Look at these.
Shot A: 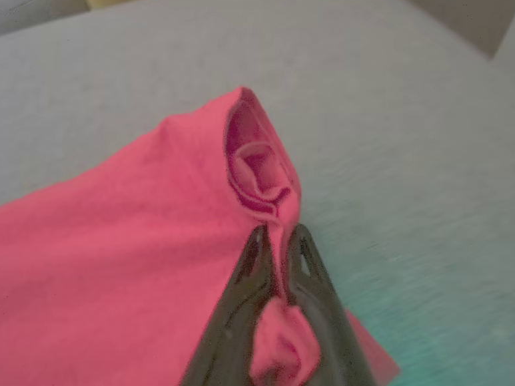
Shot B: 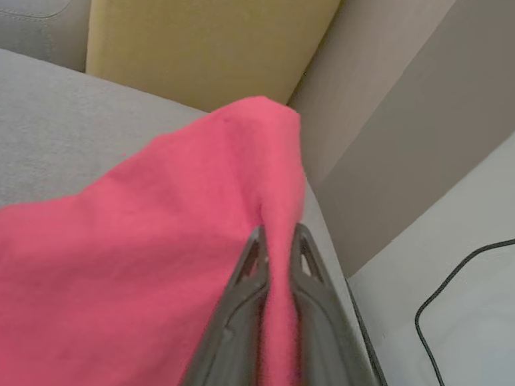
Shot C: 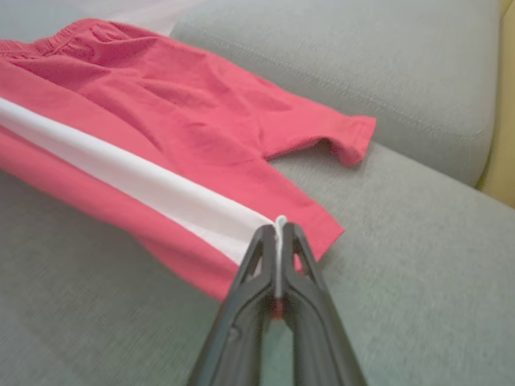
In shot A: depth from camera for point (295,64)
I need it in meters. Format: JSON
{"result_m": 0.229}
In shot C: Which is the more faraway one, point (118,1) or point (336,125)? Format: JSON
{"result": "point (118,1)"}
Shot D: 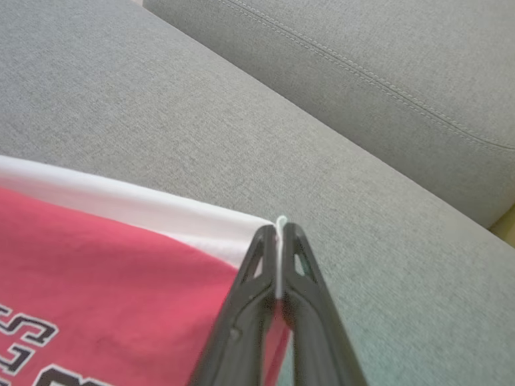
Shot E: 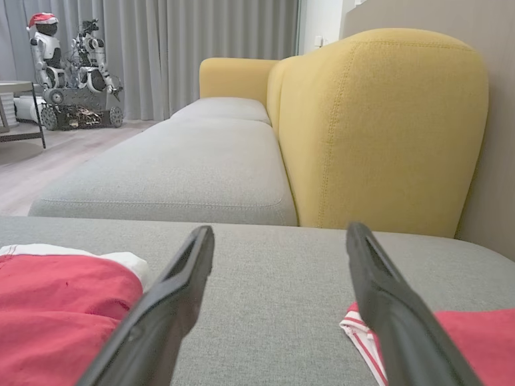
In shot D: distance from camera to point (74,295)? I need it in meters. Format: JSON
{"result_m": 0.145}
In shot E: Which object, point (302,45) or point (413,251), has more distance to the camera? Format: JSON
{"result": "point (302,45)"}
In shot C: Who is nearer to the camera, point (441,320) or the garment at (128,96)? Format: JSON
{"result": "point (441,320)"}
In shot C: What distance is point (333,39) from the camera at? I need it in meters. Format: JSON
{"result_m": 0.517}
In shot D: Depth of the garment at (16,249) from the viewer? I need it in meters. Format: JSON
{"result_m": 0.152}
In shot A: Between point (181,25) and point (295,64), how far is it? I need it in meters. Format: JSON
{"result_m": 0.111}
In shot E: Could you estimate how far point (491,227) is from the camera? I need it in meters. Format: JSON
{"result_m": 0.566}
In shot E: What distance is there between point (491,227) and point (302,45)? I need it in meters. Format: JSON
{"result_m": 2.920}
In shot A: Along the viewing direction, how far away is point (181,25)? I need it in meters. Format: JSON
{"result_m": 0.276}
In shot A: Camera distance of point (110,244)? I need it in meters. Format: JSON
{"result_m": 0.137}
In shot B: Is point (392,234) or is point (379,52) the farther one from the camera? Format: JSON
{"result": "point (392,234)"}
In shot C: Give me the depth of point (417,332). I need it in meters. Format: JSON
{"result_m": 0.175}
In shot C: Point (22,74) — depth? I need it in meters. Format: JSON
{"result_m": 0.222}
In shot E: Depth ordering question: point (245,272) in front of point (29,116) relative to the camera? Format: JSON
{"result": true}
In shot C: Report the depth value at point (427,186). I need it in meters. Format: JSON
{"result_m": 0.282}
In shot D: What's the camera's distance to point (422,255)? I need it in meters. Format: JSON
{"result_m": 0.195}
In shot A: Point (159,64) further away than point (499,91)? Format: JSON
{"result": true}
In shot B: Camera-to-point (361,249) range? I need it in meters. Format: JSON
{"result_m": 0.634}
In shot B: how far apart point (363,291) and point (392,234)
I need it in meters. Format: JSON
{"result_m": 0.152}
